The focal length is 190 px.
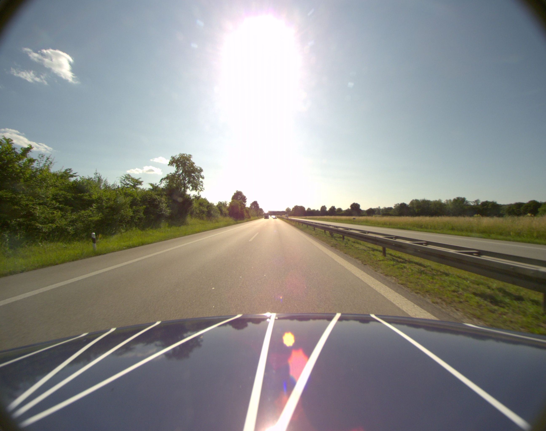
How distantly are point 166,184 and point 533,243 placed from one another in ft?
135

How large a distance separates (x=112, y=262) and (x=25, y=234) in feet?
20.6

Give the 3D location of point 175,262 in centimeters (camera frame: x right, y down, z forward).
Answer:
(-370, 169, 718)

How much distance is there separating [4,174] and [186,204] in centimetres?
1762

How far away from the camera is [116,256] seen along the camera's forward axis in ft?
28.8

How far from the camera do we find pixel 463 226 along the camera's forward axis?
2052 cm

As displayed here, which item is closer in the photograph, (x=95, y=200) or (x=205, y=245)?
(x=205, y=245)

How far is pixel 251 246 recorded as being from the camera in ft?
34.2

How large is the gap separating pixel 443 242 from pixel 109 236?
21.8 m

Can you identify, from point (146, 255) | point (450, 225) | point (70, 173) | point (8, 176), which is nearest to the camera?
point (146, 255)

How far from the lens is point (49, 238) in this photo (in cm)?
1045

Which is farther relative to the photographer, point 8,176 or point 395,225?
point 395,225

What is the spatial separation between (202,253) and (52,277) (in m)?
4.56

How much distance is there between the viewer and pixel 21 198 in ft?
32.0

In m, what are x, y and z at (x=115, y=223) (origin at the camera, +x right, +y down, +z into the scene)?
(-12.45, 0.45, 15.08)

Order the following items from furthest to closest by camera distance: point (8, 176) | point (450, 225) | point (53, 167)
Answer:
point (450, 225) → point (53, 167) → point (8, 176)

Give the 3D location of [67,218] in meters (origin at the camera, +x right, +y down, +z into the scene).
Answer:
(-12.39, 0.08, 11.49)

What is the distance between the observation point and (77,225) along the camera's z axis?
11.9m

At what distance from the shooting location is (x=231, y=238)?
14.8 meters

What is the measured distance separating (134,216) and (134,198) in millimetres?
2067

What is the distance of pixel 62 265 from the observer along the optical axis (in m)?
7.16

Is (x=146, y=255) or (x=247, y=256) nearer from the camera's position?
(x=247, y=256)

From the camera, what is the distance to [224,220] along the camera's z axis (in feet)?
148
